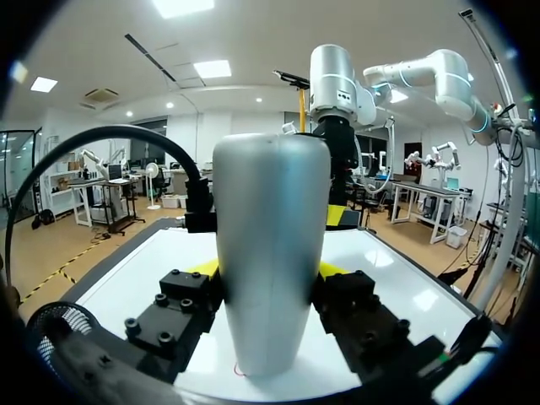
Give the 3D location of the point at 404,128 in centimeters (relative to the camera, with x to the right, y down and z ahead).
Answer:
(448.0, -227.8, 434.0)

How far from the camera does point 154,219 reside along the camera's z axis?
2584 mm

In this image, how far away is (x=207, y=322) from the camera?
6.9cm

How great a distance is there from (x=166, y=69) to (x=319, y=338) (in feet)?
11.683

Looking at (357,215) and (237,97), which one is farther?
(237,97)

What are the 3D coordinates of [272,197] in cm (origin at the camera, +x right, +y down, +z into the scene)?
(0.1, 0.0, 6.9)

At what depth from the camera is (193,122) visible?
4.546 metres

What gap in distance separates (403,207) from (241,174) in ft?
16.690

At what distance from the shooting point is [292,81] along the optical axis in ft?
3.993

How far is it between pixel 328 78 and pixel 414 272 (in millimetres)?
406

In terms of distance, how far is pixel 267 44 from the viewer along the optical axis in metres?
1.811

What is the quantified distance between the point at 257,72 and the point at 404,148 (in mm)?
5022

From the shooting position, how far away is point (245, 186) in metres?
0.070

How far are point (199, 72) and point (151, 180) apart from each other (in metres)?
2.475

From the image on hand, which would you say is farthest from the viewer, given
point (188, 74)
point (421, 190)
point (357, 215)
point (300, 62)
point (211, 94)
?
point (211, 94)

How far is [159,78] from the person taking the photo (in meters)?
2.334

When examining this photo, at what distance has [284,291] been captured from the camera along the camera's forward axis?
0.076m

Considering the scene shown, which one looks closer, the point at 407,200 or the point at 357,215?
the point at 357,215

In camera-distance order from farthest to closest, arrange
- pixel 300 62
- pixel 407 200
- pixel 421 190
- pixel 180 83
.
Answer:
pixel 407 200 > pixel 180 83 > pixel 300 62 > pixel 421 190

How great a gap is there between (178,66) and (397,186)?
435.7cm

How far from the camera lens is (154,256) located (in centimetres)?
28.7

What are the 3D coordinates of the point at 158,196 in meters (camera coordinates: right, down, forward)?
(-2.863, -0.025, 3.938)

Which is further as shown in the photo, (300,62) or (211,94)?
(211,94)
